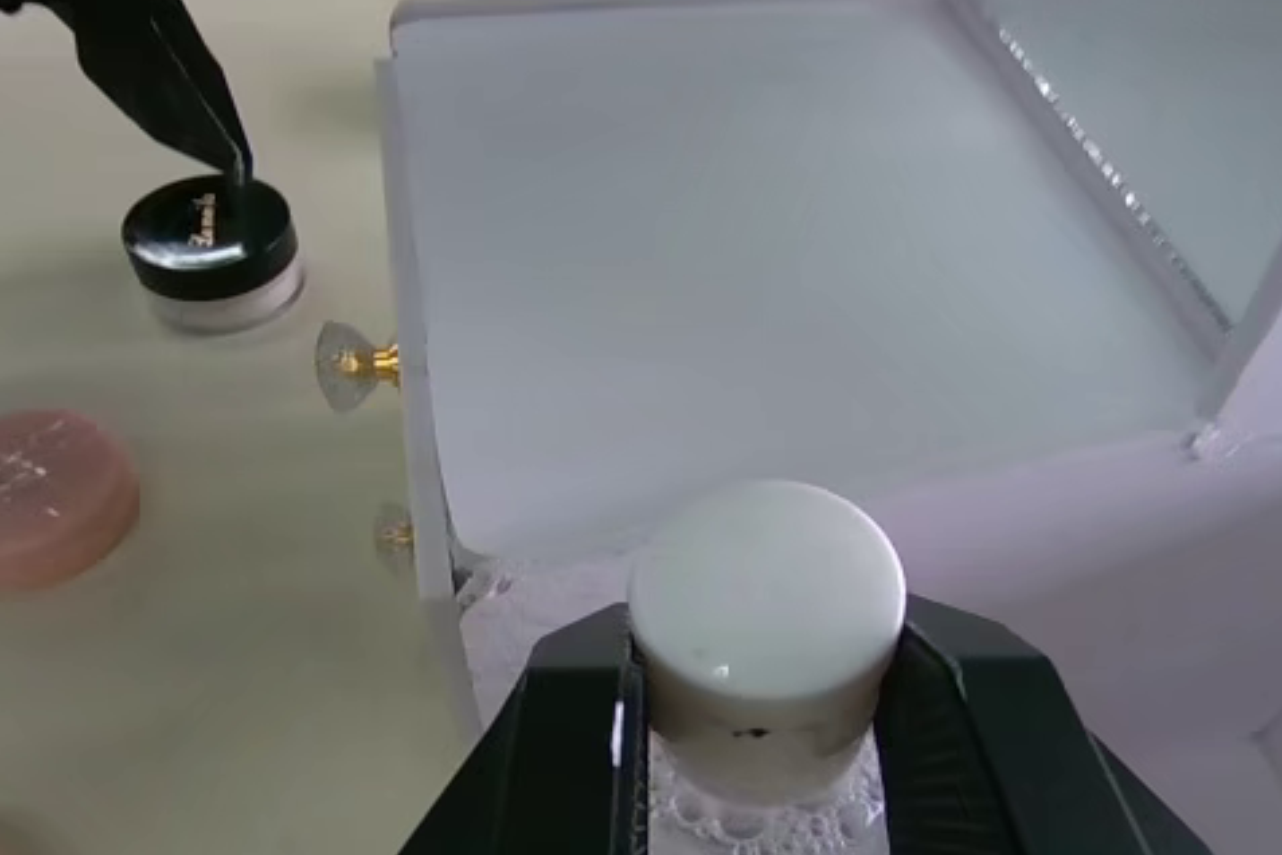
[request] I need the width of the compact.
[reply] Width-wise, the compact comes in at 4.9cm.
